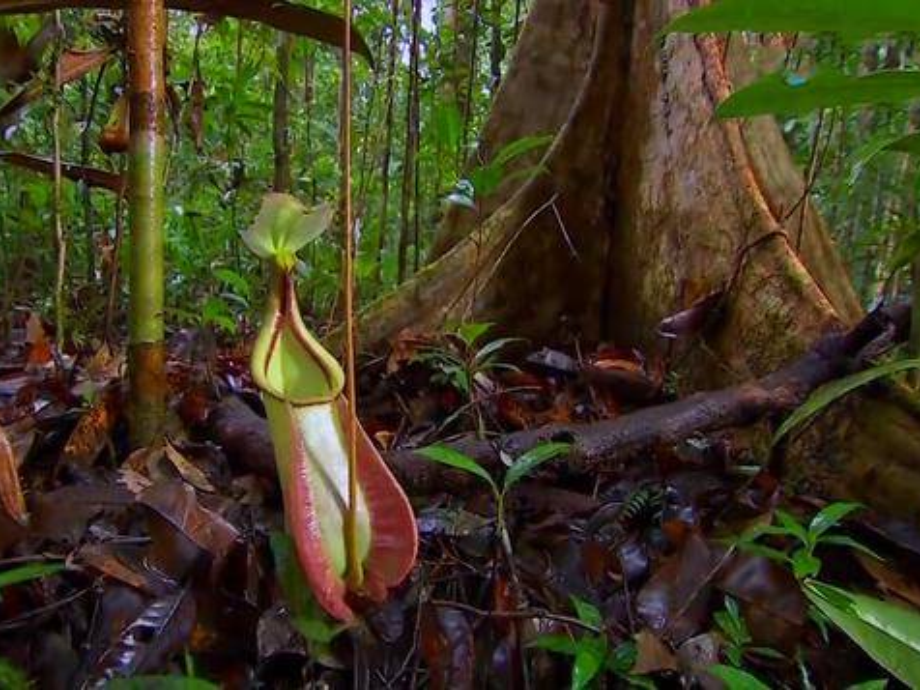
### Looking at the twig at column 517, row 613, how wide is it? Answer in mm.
About 4 mm.

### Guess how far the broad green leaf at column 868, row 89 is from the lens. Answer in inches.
About 23.9 in.

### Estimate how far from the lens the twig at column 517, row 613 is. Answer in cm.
About 67.3 cm.

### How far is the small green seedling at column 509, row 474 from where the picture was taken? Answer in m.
About 0.733 m.

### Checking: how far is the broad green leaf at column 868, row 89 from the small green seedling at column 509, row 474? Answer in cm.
About 34.2 cm.

